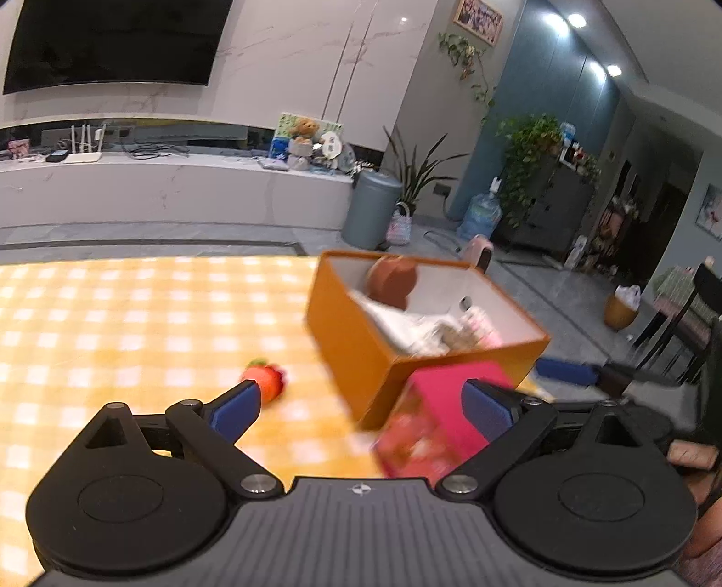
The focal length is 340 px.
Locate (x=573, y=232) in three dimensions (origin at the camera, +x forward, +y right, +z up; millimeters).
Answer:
(3002, 2188, 642)

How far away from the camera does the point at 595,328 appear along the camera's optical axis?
1.996 meters

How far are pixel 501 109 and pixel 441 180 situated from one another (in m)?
0.773

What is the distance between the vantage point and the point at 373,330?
342mm

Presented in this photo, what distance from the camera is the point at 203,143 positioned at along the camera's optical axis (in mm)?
1570

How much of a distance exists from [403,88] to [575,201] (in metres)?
2.036

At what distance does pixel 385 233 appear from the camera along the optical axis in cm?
187.1

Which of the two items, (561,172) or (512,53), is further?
(561,172)

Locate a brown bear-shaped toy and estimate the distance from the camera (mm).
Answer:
[392, 280], 475 mm

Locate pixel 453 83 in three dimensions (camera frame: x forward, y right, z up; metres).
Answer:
(1.947, 0.620, 1.424)

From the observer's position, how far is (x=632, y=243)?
4.242 m

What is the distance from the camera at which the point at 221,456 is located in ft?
0.223

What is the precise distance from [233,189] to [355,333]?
4.748 ft

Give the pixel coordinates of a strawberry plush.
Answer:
(265,379)

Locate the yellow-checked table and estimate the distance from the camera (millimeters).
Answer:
(107, 326), 353 millimeters

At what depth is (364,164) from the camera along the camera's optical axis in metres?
1.940

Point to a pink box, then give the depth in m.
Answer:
[433,418], 0.263 m

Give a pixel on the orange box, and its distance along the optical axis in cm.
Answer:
[359,358], 36.0 cm

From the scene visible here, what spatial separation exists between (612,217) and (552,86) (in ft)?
8.393

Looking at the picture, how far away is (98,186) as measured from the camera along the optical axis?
3.914 feet

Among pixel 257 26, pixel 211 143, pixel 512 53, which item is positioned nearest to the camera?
pixel 257 26

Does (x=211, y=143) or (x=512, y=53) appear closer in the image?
(x=211, y=143)
